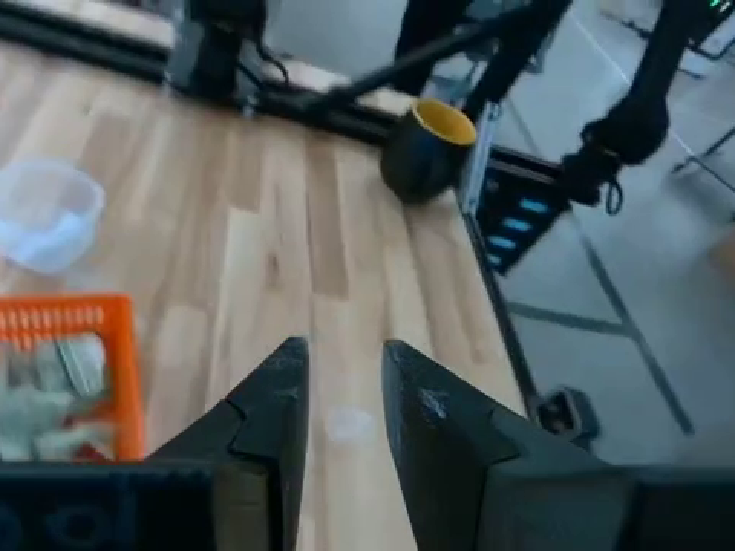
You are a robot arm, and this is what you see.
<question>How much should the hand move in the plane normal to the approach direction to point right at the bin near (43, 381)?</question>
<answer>Move the gripper 19.1 cm to the left and 12.5 cm down.</answer>
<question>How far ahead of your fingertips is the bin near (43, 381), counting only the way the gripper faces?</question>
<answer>Estimated 19.6 cm.</answer>
